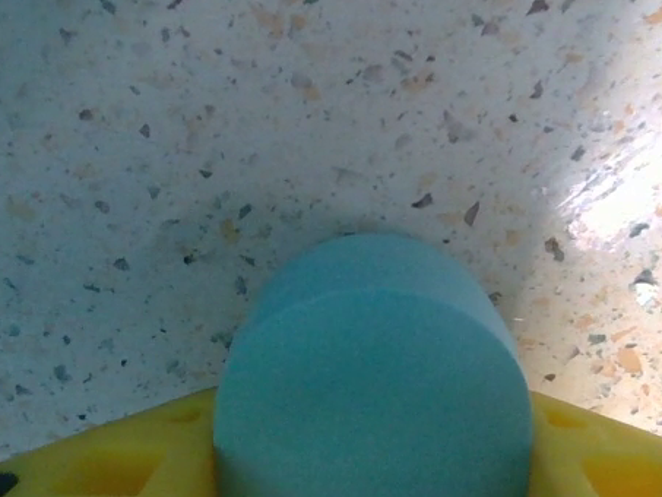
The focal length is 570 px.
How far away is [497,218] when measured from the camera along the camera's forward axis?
0.084 m

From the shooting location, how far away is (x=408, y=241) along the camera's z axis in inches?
3.23

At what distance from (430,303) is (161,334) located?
5.1 centimetres

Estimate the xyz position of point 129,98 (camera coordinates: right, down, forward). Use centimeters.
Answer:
(-2.9, -2.1, 8.1)

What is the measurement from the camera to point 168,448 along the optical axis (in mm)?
72

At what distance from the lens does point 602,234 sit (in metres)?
0.084

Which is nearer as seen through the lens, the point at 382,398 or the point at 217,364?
the point at 382,398

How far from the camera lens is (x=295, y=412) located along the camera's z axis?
6.9 cm

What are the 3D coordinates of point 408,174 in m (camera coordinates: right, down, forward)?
(0.011, -0.011, 0.082)

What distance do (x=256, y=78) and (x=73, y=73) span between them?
2.6cm

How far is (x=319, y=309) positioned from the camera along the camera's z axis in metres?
0.066

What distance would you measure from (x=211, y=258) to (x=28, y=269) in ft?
0.097

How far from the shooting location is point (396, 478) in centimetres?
7.1

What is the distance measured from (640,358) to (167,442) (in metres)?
0.074

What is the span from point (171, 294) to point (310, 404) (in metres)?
0.035

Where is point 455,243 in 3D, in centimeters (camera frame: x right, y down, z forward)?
(1.9, -0.1, 8.6)

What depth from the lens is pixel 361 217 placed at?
86 millimetres

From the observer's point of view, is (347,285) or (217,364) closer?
(347,285)

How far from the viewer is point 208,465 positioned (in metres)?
0.071

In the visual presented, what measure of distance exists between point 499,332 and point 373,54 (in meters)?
0.040
